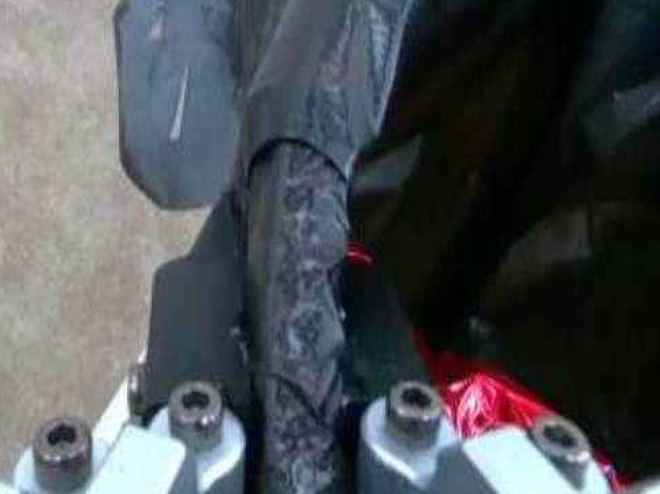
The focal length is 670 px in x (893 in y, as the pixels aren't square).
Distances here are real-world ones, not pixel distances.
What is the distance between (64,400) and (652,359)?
0.51 metres

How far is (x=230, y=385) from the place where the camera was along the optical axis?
0.10 metres

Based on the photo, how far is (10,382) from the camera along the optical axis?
571 mm

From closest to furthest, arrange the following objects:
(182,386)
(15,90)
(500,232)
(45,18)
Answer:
(182,386)
(500,232)
(15,90)
(45,18)

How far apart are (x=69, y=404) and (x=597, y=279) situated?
50.5cm

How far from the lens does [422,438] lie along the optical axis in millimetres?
94

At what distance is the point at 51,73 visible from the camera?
0.82 meters

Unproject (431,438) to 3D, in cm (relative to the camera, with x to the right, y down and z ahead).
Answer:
(1.3, 2.0, 9.5)

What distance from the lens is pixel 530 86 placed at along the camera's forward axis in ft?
0.63

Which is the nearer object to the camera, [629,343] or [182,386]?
[182,386]

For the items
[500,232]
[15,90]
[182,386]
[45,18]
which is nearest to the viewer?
[182,386]

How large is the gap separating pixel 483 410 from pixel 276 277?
0.244ft

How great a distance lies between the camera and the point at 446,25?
0.527 feet

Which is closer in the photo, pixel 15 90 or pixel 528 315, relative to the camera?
pixel 528 315

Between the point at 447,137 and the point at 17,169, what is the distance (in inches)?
25.34

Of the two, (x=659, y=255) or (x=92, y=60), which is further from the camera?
(x=92, y=60)

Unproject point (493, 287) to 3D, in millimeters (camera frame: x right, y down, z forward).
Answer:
(50, 10, 223)

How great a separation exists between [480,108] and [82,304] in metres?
0.56

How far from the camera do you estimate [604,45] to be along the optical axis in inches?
7.46

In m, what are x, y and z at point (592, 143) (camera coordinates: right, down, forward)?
(0.071, -0.021, 0.202)

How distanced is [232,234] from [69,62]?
0.82 m

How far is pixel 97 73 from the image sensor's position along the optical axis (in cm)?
86.6

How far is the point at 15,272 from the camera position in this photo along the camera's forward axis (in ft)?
2.08
